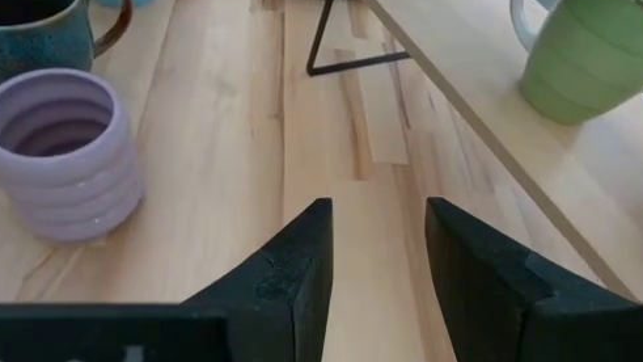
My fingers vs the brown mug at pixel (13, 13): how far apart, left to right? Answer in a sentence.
Measured sideways from the fingers, the position of the brown mug at pixel (13, 13) is 0.30 metres left.
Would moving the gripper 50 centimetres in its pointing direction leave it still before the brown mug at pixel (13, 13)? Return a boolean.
false
